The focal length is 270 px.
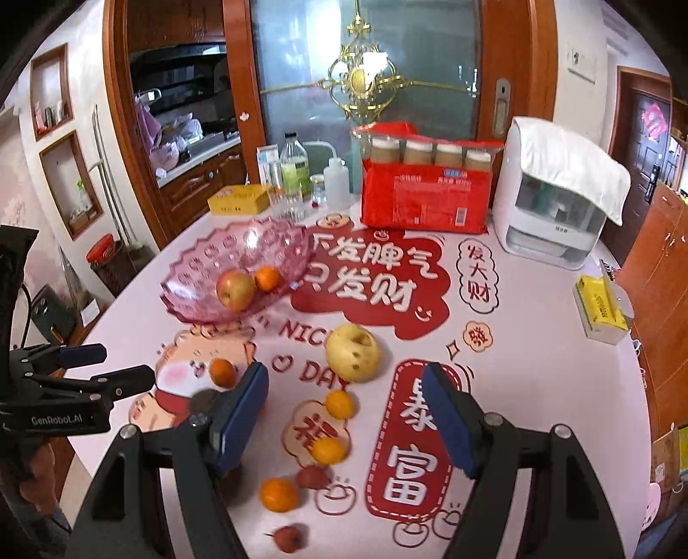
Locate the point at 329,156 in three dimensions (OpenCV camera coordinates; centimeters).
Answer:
(-4.5, -39.8, 67.3)

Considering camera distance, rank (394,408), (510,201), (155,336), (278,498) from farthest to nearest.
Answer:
1. (510,201)
2. (155,336)
3. (394,408)
4. (278,498)

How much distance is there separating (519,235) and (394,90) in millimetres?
453

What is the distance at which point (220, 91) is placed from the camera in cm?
158.9

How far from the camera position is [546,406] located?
0.864 feet

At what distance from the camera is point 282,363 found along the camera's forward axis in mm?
347

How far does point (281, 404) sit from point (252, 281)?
19.6 cm

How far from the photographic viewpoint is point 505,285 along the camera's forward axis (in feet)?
1.42

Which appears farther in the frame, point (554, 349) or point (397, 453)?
point (554, 349)

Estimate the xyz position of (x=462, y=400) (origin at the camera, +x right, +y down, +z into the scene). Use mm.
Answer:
(43, 38, 84)

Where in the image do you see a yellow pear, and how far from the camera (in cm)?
[354, 353], 28.9 cm

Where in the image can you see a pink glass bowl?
(202,275)

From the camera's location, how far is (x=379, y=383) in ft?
1.05

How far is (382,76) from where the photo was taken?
475 mm

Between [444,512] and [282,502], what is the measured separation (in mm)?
172

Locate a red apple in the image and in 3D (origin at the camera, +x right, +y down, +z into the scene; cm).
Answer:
(235,288), at (-16.7, -1.1, 37.8)

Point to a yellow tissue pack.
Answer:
(600, 308)

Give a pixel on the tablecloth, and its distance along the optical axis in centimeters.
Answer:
(538,344), 33.6 centimeters

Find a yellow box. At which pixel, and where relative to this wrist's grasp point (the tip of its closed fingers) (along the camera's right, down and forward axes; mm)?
(239,198), offset (-289, -303, 511)

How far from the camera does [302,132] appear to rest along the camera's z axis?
2.140ft

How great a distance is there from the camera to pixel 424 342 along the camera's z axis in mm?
360

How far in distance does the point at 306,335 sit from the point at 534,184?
49.3 centimetres

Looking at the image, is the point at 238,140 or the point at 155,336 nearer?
the point at 155,336
